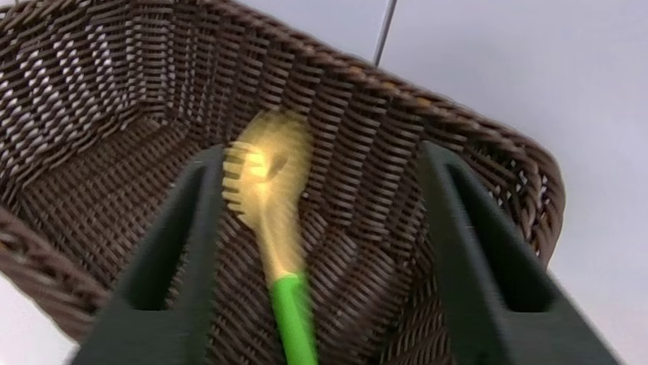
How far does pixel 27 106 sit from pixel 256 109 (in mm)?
155

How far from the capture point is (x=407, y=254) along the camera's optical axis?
31.5cm

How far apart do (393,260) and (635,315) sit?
131mm

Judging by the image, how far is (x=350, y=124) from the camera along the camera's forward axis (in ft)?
0.976

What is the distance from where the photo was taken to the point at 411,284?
30.9 cm

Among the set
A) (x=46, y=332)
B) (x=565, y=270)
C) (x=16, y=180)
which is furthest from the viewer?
(x=16, y=180)

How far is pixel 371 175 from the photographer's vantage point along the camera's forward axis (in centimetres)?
30.3

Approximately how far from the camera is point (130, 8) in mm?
346

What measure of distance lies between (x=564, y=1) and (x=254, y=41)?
0.176 m

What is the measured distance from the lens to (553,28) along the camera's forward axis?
0.229 metres

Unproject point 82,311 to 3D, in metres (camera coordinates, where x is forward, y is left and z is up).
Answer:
(0.166, 0.087, -0.046)

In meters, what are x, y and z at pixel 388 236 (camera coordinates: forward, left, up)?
(0.317, -0.040, -0.034)

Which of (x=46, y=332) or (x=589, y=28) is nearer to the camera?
(x=589, y=28)

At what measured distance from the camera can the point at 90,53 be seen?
1.106ft

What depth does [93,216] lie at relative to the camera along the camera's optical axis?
0.309 metres

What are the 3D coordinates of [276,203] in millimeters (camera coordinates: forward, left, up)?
(324, 32, -14)

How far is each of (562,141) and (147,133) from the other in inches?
11.29

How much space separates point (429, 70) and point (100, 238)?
0.223 metres

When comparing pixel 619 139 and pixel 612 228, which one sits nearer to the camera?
pixel 619 139

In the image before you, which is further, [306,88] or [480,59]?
[306,88]

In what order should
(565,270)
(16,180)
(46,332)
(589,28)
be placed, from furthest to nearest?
(16,180) → (565,270) → (46,332) → (589,28)

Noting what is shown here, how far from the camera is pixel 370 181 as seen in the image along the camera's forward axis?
305 millimetres

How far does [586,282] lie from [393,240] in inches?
4.22
